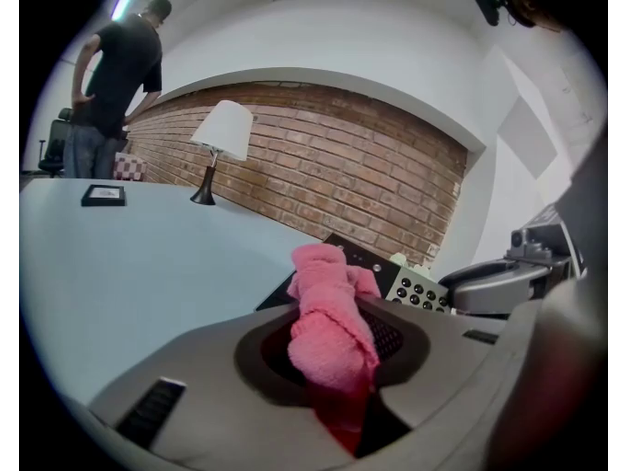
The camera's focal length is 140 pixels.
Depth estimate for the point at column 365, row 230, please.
54.1 centimetres, roughly.
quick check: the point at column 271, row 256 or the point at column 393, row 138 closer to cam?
The point at column 271, row 256, I think.
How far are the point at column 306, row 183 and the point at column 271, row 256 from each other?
It comes to 37.1 centimetres.
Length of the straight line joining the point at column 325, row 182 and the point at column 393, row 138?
My estimate is 35.1 centimetres.
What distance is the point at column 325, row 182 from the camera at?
Looks like 54.1 centimetres.
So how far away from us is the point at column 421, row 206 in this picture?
I'd say 49.3 centimetres.
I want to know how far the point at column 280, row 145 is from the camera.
Depth: 54.5 centimetres.
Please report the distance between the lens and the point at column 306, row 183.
It's 55.1 centimetres away.
